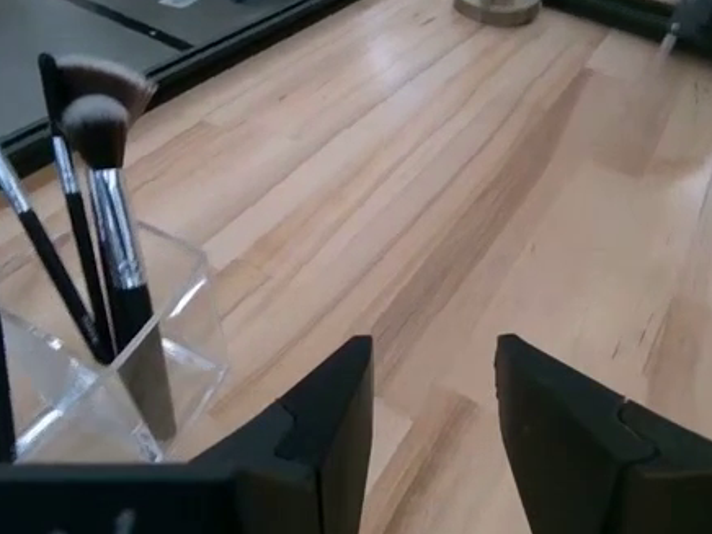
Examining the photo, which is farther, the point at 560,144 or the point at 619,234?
the point at 560,144

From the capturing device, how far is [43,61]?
20.2 centimetres

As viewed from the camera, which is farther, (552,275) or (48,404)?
(552,275)

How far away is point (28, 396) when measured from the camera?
250 millimetres

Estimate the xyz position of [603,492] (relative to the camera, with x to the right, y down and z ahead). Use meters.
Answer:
(0.030, 0.027, 0.062)

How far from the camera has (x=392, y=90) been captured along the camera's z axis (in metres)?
0.454

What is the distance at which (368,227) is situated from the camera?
0.337 metres

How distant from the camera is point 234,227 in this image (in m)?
0.331

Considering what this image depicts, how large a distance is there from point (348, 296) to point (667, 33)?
1.608 feet

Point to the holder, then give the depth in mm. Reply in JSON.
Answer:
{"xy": [164, 356], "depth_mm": 219}

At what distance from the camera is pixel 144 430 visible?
21.7 centimetres

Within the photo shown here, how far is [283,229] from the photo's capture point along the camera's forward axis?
1.090ft

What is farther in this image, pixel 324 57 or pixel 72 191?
pixel 324 57

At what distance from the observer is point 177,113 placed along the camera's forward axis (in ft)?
1.354

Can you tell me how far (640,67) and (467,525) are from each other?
48.7 centimetres

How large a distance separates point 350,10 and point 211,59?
7.38 inches

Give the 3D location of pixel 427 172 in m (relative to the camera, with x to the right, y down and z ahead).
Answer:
(0.052, -0.068, 0.378)

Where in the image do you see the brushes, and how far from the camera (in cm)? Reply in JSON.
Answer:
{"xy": [118, 231], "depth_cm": 21.0}
